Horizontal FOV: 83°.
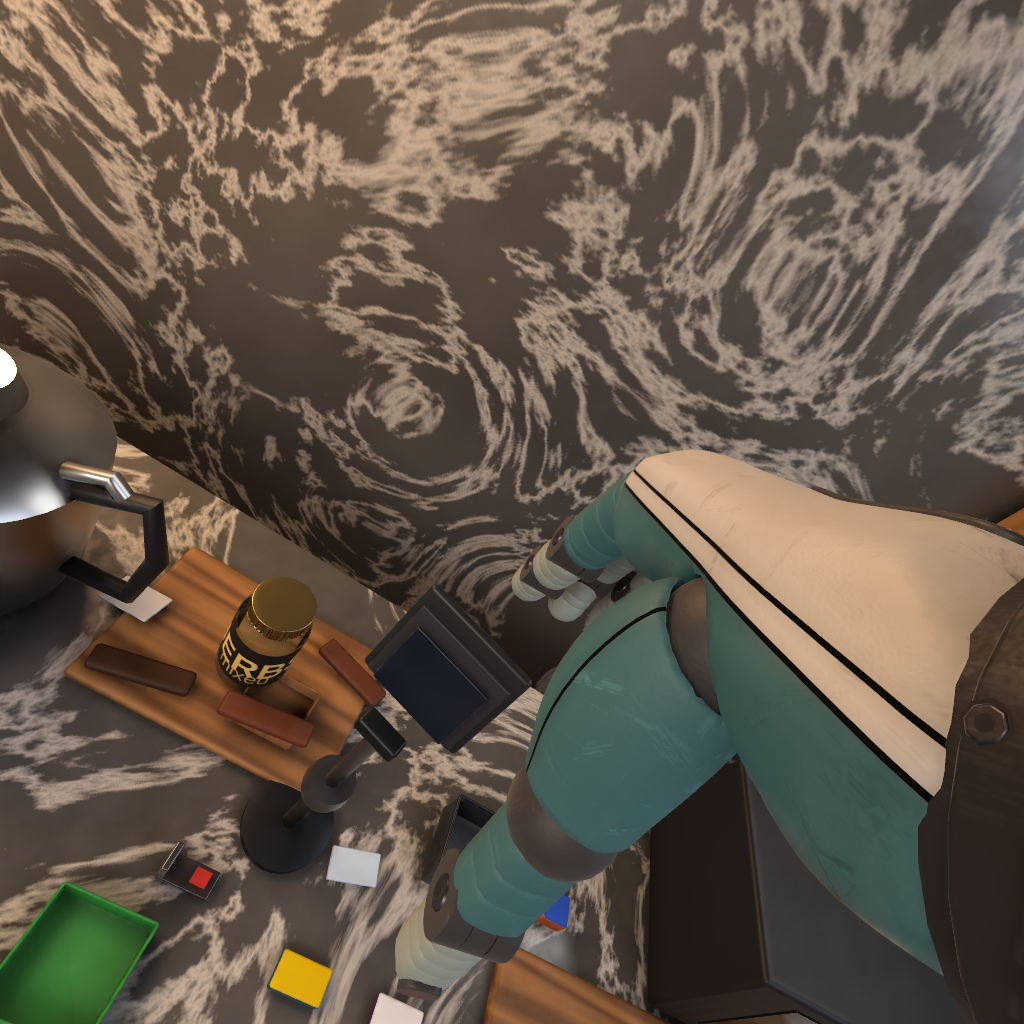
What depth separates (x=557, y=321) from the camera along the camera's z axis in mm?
1136

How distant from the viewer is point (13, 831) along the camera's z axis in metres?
0.58

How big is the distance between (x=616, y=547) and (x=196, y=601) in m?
0.81

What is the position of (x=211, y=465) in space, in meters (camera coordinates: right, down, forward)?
(-0.815, -0.126, 1.562)

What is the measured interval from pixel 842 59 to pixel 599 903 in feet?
4.25

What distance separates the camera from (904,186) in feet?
2.95

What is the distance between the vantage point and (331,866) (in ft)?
2.32

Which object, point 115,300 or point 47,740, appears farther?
point 115,300

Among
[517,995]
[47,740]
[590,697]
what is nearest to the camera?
[590,697]

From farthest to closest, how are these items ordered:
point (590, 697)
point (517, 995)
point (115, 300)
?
point (115, 300), point (517, 995), point (590, 697)

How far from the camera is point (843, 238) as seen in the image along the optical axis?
0.96 metres

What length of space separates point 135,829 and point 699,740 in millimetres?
770

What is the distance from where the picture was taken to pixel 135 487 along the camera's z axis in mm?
882

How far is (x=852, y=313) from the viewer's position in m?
1.02

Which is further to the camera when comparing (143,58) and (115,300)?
(115,300)

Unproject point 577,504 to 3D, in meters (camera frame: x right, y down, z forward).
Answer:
(0.157, -0.018, 1.379)

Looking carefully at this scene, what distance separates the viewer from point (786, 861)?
0.83 m

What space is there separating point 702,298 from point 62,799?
46.06 inches

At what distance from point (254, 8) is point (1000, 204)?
1229 mm

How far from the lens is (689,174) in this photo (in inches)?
37.40

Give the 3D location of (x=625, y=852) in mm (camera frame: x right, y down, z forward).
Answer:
(188, 565, 955)

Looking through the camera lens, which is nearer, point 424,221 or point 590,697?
point 590,697

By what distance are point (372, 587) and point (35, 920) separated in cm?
119.0
